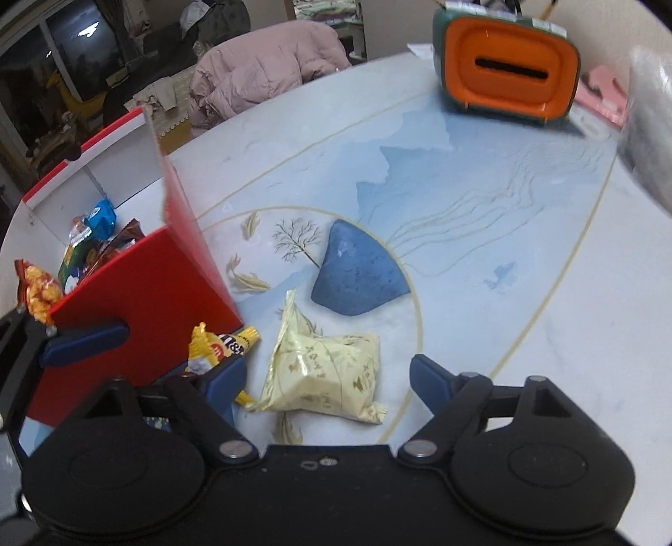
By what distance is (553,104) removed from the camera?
10.73 inches

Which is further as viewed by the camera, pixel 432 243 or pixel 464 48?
pixel 464 48

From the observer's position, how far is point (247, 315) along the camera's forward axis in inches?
8.90

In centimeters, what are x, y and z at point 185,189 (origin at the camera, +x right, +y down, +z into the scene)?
(-17.1, -11.4, 33.0)

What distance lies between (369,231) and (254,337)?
4.85 inches

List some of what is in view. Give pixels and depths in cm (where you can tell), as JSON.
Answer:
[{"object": "pale gold packet", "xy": [328, 374]}, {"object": "table", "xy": [504, 294], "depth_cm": 20.3}, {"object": "pink jacket", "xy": [265, 67], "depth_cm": 72.6}]

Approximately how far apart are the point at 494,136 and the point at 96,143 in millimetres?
475

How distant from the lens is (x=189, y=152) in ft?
1.255

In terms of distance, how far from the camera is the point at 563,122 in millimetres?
322

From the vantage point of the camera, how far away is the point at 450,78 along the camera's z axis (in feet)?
0.977

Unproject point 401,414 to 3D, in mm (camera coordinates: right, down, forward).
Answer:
(43, 77, 173)

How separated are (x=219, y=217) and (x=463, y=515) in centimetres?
30.4

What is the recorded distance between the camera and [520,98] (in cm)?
28.8

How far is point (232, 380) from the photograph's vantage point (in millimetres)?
114

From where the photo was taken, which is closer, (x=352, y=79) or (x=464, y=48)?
(x=464, y=48)

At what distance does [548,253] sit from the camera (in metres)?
0.214

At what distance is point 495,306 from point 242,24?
1.952 meters

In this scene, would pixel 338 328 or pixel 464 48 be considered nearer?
pixel 338 328
